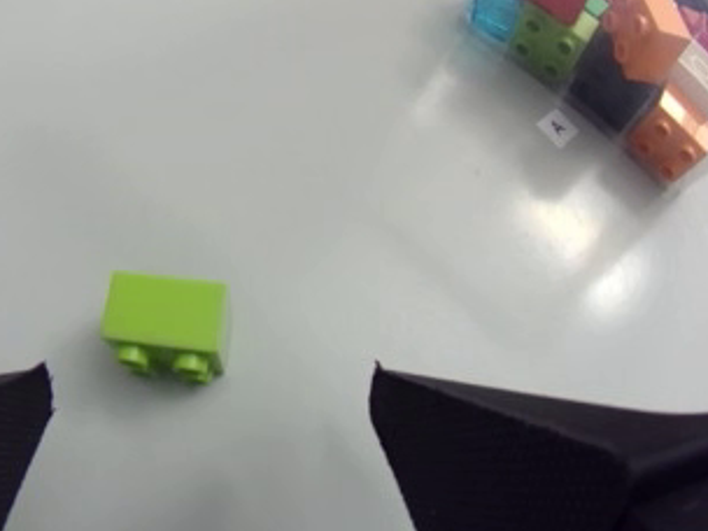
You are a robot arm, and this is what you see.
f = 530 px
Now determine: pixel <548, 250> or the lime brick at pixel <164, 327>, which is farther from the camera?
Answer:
Pixel <548, 250> is the more distant one.
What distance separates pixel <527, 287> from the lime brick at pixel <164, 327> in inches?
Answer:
Approximately 5.0in.
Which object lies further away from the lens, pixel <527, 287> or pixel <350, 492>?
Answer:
Pixel <527, 287> is more distant.
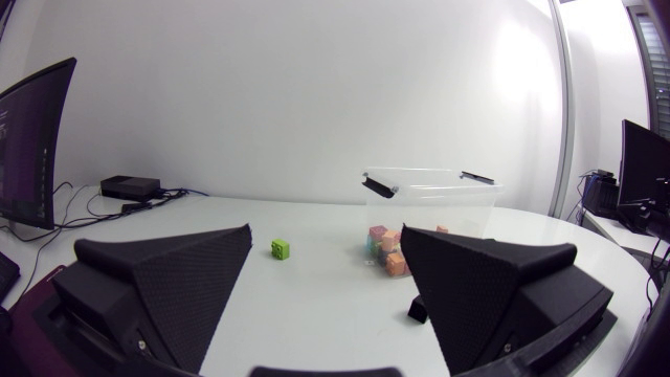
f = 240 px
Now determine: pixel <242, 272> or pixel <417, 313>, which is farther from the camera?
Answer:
Pixel <242, 272> is the more distant one.
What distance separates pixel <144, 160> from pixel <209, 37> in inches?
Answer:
Approximately 21.0in.
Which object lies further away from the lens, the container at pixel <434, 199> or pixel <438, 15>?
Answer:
Pixel <438, 15> is more distant.
